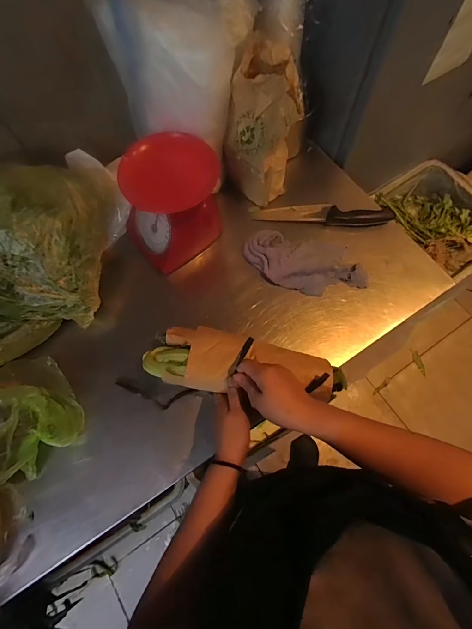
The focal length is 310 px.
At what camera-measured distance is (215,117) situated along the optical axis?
1.662ft

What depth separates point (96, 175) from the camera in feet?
1.815

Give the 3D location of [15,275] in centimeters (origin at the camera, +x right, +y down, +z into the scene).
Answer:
(-33.9, -5.9, 47.4)

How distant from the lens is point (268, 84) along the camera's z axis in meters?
0.468

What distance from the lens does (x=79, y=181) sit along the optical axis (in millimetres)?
521

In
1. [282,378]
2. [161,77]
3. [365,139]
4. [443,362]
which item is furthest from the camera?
[443,362]

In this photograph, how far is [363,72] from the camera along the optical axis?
59.6cm

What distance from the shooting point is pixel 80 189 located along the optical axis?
521 millimetres

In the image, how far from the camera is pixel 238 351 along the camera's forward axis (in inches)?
18.75

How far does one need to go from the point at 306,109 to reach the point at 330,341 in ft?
1.683

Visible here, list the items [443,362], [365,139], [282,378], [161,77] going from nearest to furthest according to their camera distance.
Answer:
1. [282,378]
2. [161,77]
3. [365,139]
4. [443,362]

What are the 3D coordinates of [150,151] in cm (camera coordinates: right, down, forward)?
(-13.3, -25.6, 48.3)

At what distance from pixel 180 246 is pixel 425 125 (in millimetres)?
1068

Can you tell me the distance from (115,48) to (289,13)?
31.7 cm

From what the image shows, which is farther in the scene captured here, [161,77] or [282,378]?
[161,77]

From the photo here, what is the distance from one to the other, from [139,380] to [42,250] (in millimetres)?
262

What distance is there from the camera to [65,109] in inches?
21.05

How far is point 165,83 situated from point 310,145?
0.394 m

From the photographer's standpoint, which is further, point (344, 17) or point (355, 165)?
point (355, 165)

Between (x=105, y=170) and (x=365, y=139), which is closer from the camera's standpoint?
(x=105, y=170)

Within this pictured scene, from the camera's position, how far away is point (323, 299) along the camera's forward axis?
0.597 metres

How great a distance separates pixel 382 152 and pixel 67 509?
4.904 ft

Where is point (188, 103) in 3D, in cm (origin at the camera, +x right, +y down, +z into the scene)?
(-7.4, -33.0, 48.3)
